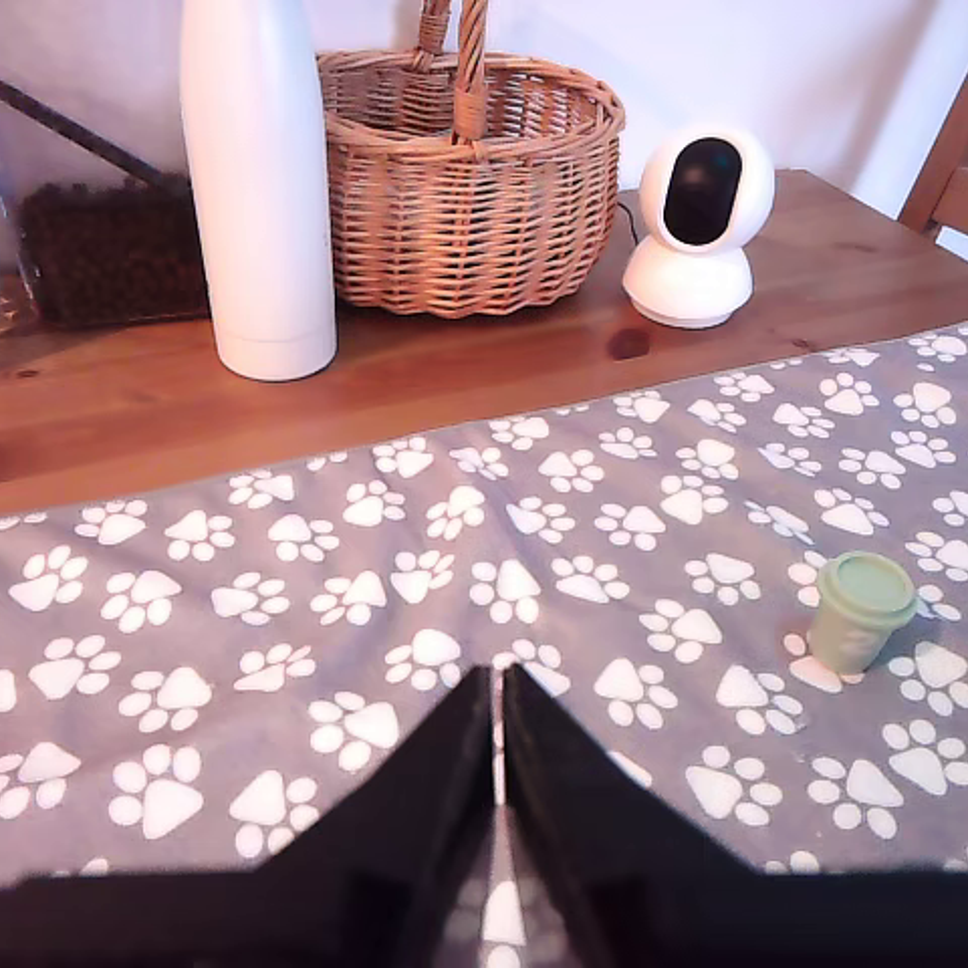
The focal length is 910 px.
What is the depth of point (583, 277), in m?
0.581
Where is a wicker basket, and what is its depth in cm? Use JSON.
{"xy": [472, 160], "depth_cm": 49.0}
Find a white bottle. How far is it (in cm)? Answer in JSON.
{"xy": [253, 89], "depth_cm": 40.5}
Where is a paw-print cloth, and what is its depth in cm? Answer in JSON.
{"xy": [150, 680], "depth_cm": 35.1}
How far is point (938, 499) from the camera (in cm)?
45.7
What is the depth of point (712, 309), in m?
0.571
